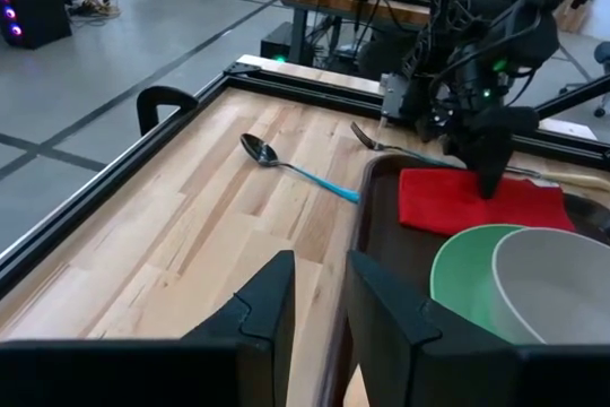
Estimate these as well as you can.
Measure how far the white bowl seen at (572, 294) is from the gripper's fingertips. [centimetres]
40.2cm
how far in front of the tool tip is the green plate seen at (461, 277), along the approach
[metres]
0.247m
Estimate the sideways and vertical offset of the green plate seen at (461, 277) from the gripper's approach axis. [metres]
0.171m to the right, then 0.150m down
